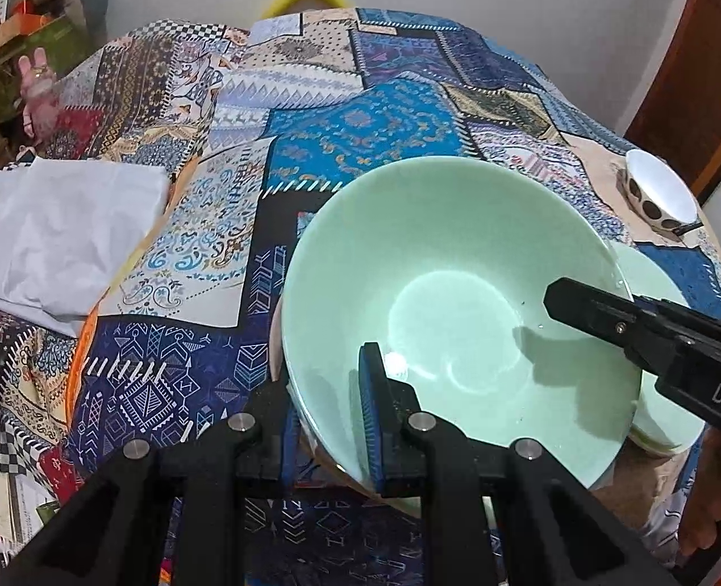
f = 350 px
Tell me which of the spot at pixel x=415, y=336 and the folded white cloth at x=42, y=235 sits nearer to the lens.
The spot at pixel x=415, y=336.

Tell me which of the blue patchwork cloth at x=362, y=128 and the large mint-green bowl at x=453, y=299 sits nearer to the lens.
The large mint-green bowl.

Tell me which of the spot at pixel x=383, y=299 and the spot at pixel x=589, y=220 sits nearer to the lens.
The spot at pixel x=383, y=299.

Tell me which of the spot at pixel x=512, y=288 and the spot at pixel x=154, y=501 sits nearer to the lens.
The spot at pixel x=154, y=501.

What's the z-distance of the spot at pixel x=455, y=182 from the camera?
5.8 inches.

